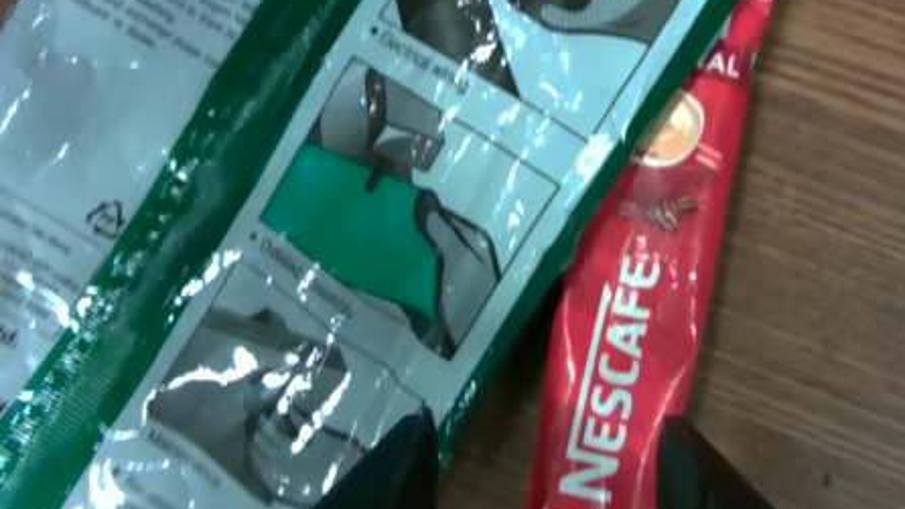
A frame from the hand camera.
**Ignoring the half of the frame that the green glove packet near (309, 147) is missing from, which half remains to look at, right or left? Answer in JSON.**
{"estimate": "left"}

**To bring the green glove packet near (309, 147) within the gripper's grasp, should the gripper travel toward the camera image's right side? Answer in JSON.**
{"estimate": "no"}

